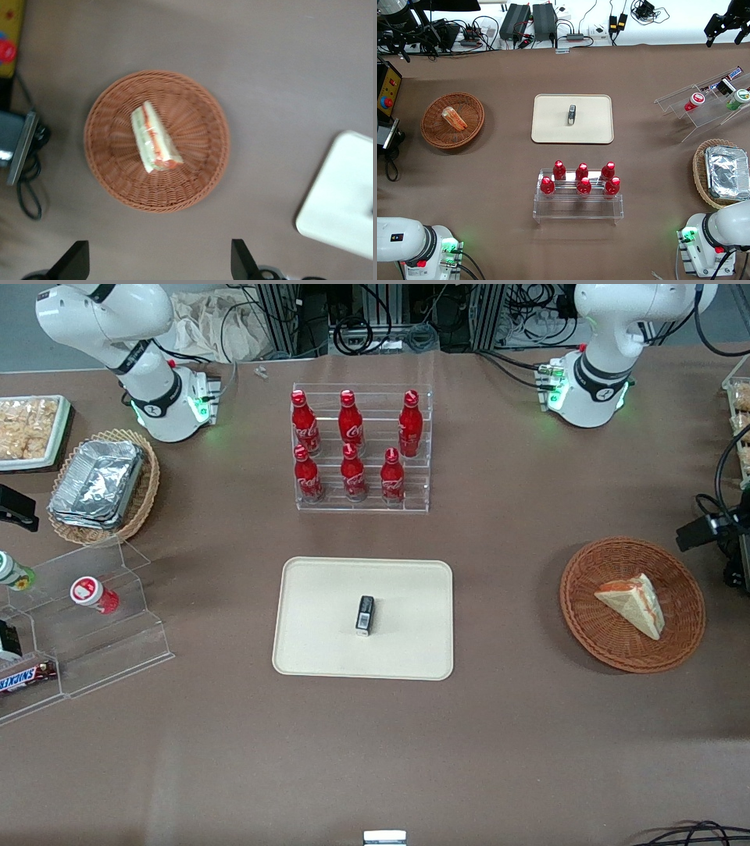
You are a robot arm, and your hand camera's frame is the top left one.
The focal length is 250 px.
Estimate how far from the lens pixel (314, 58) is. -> approx. 51.0 cm
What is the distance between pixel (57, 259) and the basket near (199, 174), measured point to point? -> approx. 42.3 cm
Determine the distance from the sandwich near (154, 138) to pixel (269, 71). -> approx. 28.1 cm
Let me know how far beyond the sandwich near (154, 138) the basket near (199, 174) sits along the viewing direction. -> approx. 9.3 cm
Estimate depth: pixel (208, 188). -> approx. 51.5 cm
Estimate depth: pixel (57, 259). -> approx. 62.0 cm
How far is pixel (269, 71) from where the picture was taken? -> approx. 51.8 cm
